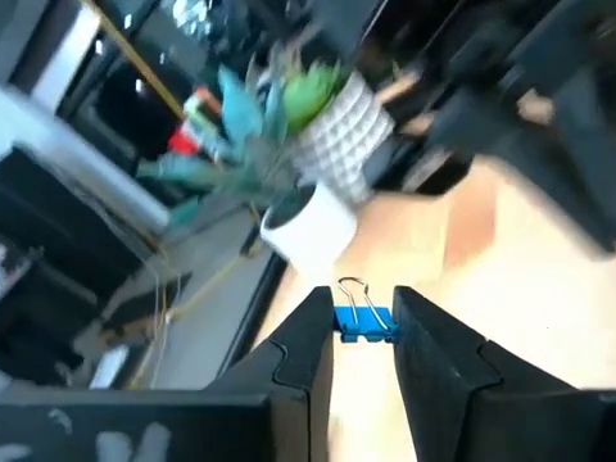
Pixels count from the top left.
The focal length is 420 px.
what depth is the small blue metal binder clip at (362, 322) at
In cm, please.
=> Approximately 9.8 centimetres
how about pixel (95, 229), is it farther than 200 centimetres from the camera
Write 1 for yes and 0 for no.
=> 1
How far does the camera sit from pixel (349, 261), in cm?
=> Approximately 47.8 centimetres
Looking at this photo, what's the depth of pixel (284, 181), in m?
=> Approximately 0.476 metres
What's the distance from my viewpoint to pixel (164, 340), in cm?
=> Approximately 292.2 centimetres
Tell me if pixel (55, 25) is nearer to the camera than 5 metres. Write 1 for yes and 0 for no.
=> 1
